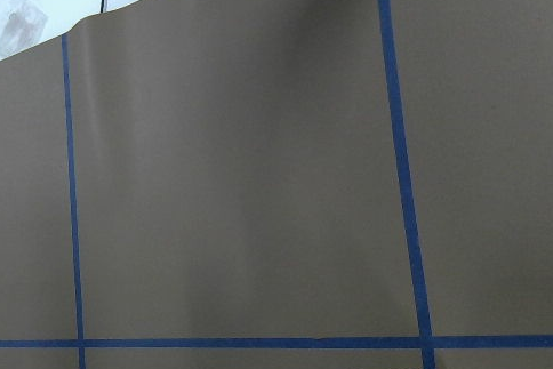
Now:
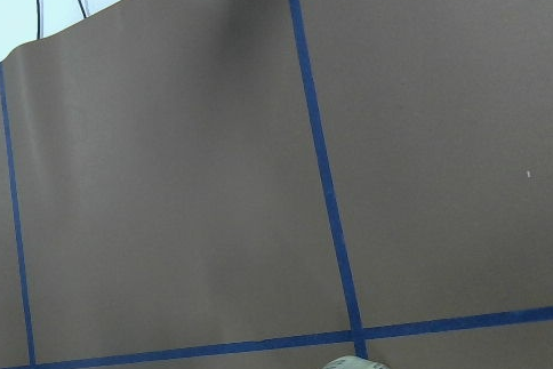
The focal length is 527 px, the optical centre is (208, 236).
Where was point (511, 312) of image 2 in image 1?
out of view
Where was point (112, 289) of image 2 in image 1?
[167, 272]
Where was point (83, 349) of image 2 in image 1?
[133, 329]
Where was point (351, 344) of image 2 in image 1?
[418, 351]
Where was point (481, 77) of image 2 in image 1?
out of view
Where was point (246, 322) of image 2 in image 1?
[305, 318]
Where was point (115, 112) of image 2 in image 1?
[182, 91]
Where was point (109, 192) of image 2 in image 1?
[169, 173]
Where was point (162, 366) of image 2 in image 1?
[213, 354]
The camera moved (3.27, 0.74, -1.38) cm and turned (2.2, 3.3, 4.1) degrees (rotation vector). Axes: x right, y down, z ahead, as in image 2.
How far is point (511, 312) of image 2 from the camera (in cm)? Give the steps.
Same point in image 1: out of view, so can't triangulate
Depth by eye ≈ 41.1 cm
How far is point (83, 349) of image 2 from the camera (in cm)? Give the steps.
Same point in image 1: (133, 329)
Lens distortion: small
Corrected for the turn = (133, 329) rotated by (-2.2, -3.3, -4.1) degrees = (109, 357)
Parallax in x = 109 - 83 = 26 px
Pixels from centre = 109 - 208 = -99 px
Depth = (focal length × move right - pixels from centre × move ahead) / parallax = (527 × 3.27 - (-99) × (-1.38)) / 26 = (1723.29 - 136.62) / 26 = 1586.67 / 26 = 61.0 cm
